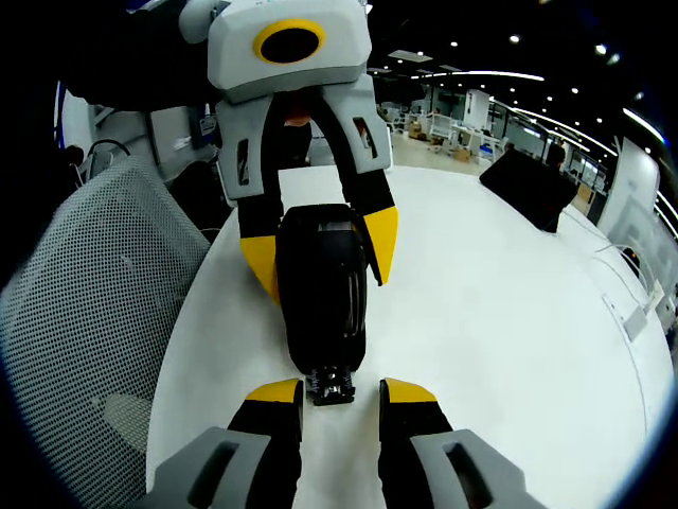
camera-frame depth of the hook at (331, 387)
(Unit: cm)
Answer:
11.4
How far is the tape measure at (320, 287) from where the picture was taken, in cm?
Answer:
10.4
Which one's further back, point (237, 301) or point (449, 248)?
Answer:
point (449, 248)
